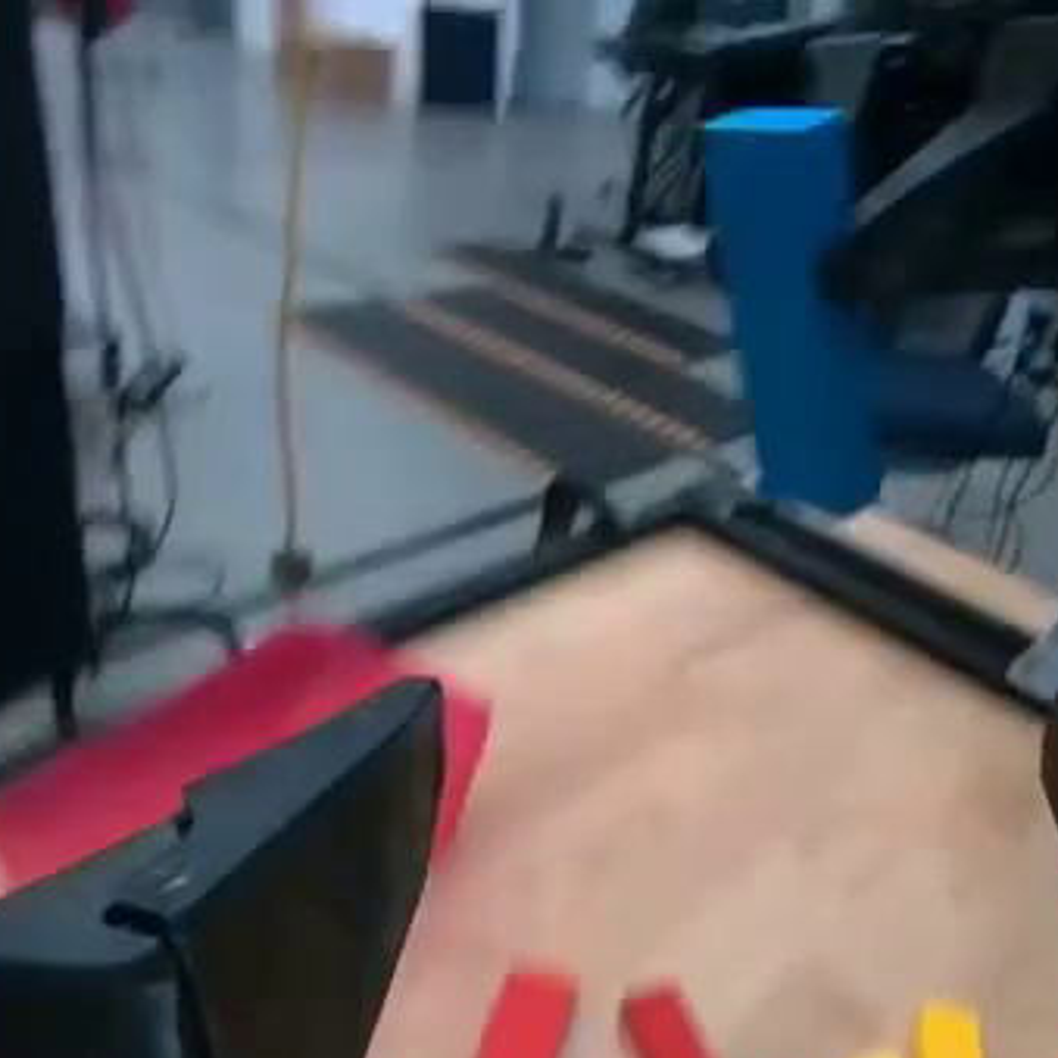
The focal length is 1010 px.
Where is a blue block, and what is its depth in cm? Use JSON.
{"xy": [775, 151], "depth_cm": 20.1}
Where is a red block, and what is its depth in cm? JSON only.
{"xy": [535, 1000], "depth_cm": 41.5}
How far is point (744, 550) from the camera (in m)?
0.797
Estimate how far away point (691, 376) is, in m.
3.601
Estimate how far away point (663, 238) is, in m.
4.580
